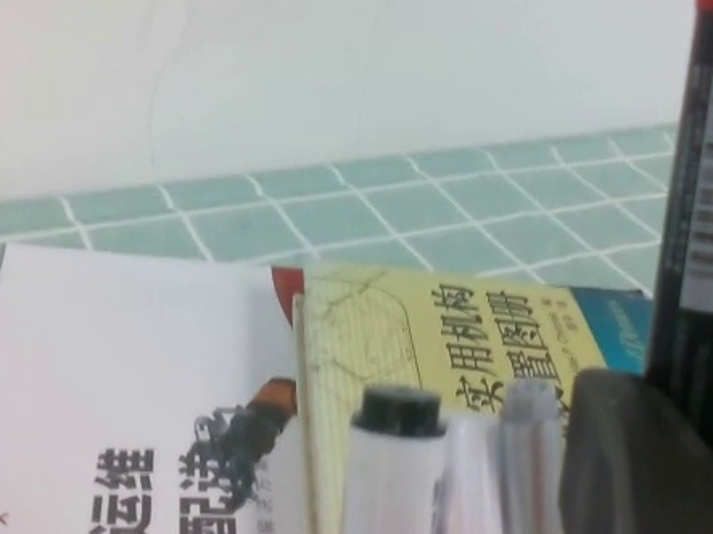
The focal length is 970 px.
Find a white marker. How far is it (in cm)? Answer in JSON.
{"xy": [398, 435], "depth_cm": 14.9}
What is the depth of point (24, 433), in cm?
31.5
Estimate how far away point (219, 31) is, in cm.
42.2
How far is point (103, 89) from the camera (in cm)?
41.4
